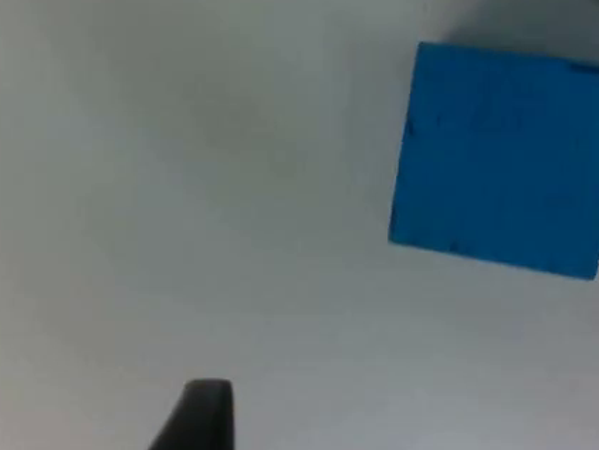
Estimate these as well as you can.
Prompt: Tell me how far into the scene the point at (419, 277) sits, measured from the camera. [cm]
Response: 26.3 cm.

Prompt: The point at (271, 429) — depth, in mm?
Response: 284 mm.

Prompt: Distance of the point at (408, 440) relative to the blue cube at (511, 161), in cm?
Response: 10.8 cm.

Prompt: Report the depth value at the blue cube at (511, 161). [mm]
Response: 203 mm.

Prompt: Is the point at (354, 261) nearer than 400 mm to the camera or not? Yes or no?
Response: Yes.

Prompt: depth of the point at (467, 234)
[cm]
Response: 20.9 cm.

